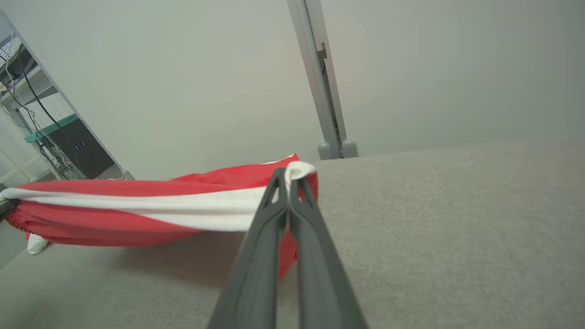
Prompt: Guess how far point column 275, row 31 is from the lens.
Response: 20.2 inches

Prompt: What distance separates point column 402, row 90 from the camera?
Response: 19.9 inches

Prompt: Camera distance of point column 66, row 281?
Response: 11.4 inches

